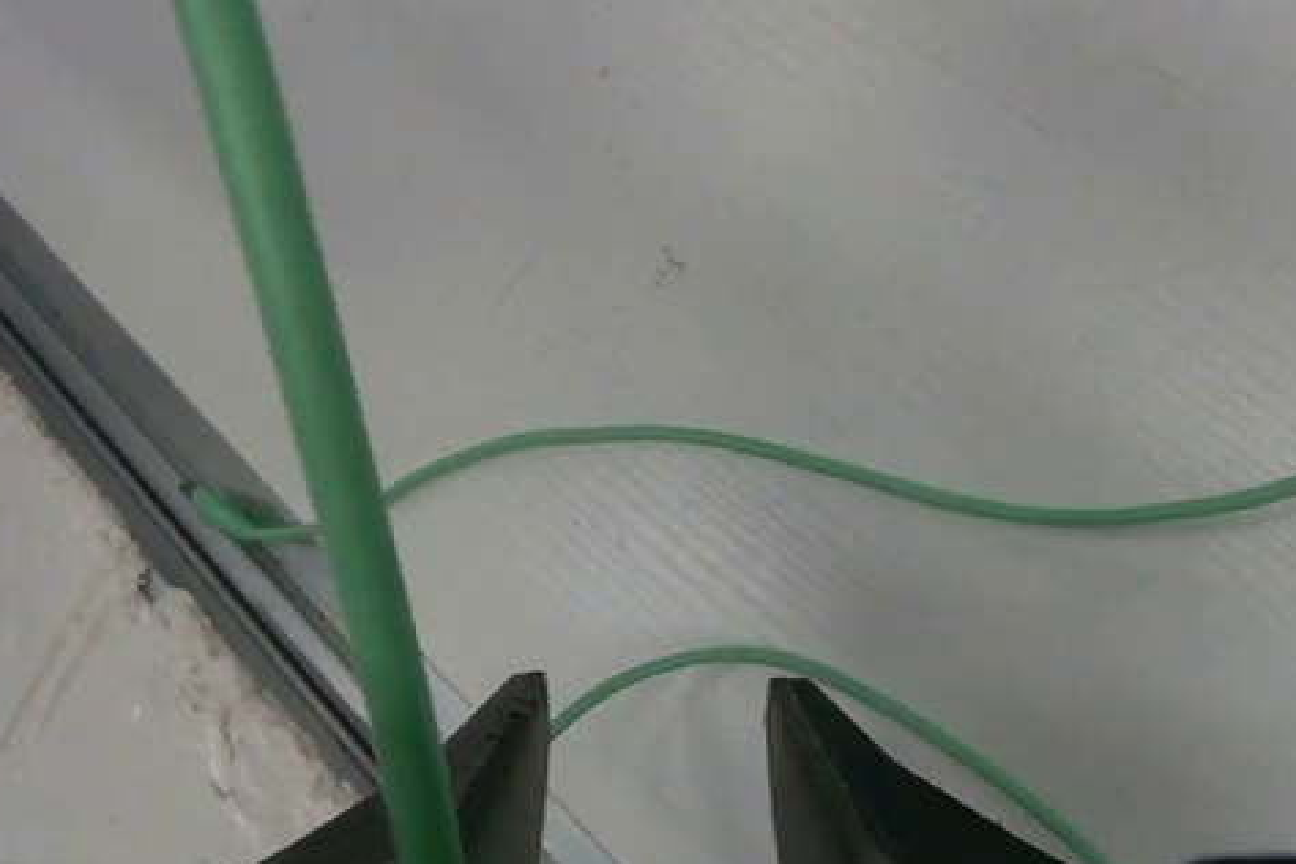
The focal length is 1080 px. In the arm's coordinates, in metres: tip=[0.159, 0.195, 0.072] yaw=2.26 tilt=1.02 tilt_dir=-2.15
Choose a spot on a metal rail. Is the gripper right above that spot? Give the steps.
Metal rail: at (113, 455)
Where the gripper would land: (836, 684)
Error right in the image: about -0.225 m
Error up in the image: about 0.069 m
Image right, in the arm's axes = (cos(yaw), sin(yaw)) = (cos(2.26), sin(2.26)) = (-0.636, 0.772)
Image up, in the arm's axes = (-sin(yaw), cos(yaw)) = (-0.772, -0.636)
Move = error right * image right + error up * image up = -0.225 * (-0.636, 0.772) + 0.069 * (-0.772, -0.636) = (0.090, -0.218) m
Target = tip + move = (0.159, 0.195) + (0.090, -0.218) = (0.249, -0.023) m
Distance to move = sqrt(0.090^2 + (-0.218)^2) = 0.236 m
Lined up (within 0.02 m)? 0.236 >= 0.02, so no
